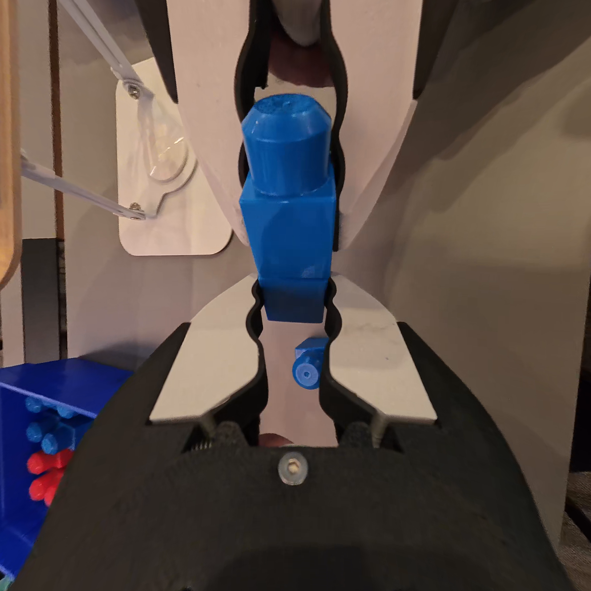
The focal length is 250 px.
Check whether the distance from the camera to point column 208, row 230 is below 5 inches.
(1) Yes (2) No

2

which is deeper point column 386, row 342 or point column 524, row 415
(1) point column 524, row 415 (2) point column 386, row 342

1

How far off is point column 351, row 364 from whoever took this picture?
(1) 3.0 inches (2) 4.6 inches (3) 7.0 inches (4) 10.7 inches

1

If I'm looking through this camera, how far away is point column 27, row 552?
(1) 3.1 inches (2) 11.1 inches (3) 5.8 inches (4) 21.3 inches

2

what depth is point column 553, row 428 at
(1) 7.3 inches (2) 13.8 inches

1

